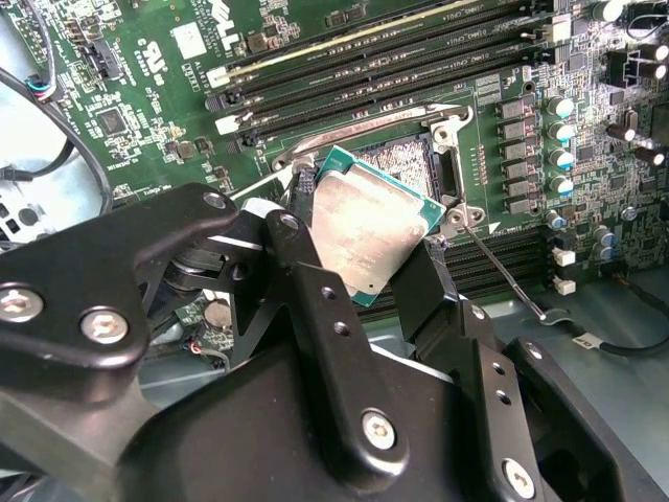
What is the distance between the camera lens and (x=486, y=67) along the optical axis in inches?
7.44

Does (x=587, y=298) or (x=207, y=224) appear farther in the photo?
(x=587, y=298)

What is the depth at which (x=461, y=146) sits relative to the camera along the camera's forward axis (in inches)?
8.21

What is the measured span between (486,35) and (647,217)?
0.139 m

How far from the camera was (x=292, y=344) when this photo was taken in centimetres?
8.4

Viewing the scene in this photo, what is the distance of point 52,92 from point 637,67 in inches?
10.61

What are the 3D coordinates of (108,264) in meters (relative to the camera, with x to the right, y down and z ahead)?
(-0.040, 0.003, 0.074)

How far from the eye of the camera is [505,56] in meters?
0.186

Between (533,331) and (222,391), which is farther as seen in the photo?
(533,331)

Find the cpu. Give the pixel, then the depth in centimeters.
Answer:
[365, 225], 14.8 centimeters

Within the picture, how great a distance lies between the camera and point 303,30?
18.3 centimetres

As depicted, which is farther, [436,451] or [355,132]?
[355,132]

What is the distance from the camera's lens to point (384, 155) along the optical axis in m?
0.209

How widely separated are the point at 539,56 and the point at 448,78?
3.9 centimetres

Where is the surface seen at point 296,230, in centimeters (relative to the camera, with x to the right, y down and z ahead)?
(-1.1, -0.5, 12.0)

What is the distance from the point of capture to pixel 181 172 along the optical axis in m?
0.216

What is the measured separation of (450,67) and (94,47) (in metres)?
0.162

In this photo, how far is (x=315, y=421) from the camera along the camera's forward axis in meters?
0.069
